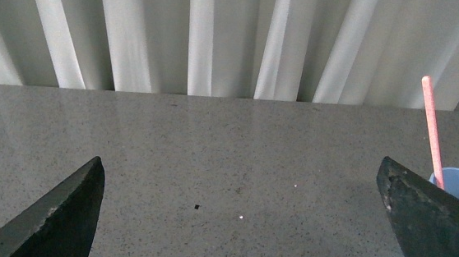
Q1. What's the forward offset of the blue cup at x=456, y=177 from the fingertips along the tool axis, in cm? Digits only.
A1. 19.0

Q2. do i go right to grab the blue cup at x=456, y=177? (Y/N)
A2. Y

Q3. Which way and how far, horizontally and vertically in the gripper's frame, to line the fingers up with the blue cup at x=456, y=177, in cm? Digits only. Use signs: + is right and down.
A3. 26.8, 18.5

